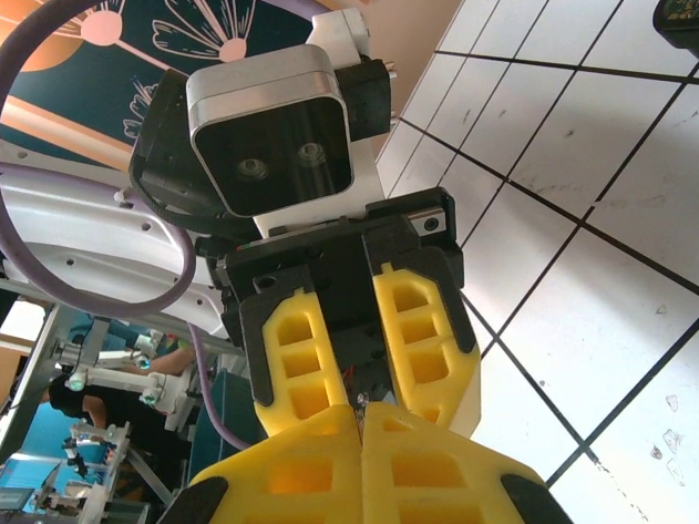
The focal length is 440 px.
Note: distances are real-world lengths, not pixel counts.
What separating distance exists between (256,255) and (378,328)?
0.06m

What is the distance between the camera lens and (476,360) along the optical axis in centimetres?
12.7

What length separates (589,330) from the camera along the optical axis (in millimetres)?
259

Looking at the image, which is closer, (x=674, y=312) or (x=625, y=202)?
(x=674, y=312)

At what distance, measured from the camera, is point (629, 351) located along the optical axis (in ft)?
0.77

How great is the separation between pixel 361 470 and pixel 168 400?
54.62 inches

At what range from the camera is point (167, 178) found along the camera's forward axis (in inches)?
8.18

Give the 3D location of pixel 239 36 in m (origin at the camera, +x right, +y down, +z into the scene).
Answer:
(-0.156, -0.321, 0.621)

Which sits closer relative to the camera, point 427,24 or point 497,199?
point 497,199

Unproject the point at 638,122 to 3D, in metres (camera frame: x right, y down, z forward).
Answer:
(0.186, -0.090, 0.279)

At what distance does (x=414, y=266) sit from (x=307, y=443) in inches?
3.34

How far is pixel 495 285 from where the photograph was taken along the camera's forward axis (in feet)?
1.13

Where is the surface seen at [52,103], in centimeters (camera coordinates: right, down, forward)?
(-41.8, -22.3, 61.4)

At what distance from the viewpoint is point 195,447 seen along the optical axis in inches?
29.39

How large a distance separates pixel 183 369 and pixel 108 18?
1.04m

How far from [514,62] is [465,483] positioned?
1.489 ft

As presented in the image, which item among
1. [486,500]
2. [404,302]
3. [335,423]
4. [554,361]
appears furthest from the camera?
[554,361]

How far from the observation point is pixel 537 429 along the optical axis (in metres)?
0.27

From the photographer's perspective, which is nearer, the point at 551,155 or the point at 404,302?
the point at 404,302

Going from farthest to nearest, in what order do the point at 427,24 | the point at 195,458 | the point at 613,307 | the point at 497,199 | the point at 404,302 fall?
1. the point at 195,458
2. the point at 427,24
3. the point at 497,199
4. the point at 613,307
5. the point at 404,302

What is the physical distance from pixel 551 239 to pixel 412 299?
206 millimetres

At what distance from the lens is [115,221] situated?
0.918 ft

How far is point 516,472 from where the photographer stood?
62mm
